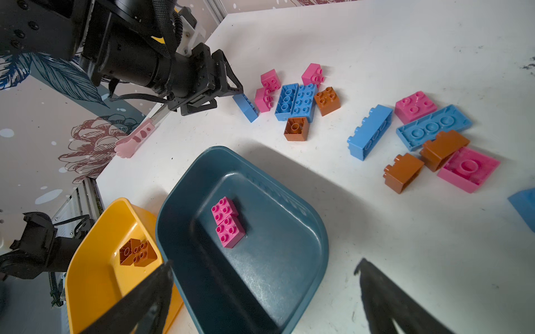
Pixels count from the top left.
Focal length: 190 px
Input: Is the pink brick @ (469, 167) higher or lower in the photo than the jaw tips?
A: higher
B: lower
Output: A
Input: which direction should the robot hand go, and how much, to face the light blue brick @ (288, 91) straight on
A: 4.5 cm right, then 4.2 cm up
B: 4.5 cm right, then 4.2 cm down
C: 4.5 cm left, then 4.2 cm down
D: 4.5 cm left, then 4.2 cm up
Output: A
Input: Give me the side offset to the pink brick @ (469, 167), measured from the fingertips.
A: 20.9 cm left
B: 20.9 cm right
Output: B
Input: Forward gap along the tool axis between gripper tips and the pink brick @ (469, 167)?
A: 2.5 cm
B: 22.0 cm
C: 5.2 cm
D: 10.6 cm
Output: D
